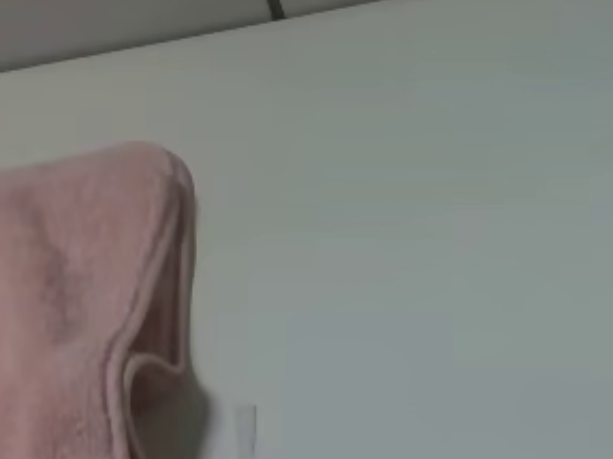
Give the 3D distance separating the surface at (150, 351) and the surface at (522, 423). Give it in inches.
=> 5.9 inches.
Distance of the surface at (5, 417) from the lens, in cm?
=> 50.6 centimetres.
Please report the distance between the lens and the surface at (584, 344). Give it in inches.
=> 19.2 inches.
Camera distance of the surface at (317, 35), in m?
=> 0.681 metres.
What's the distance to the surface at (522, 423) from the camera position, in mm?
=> 467 millimetres.
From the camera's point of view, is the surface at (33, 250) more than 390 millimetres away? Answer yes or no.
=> Yes.
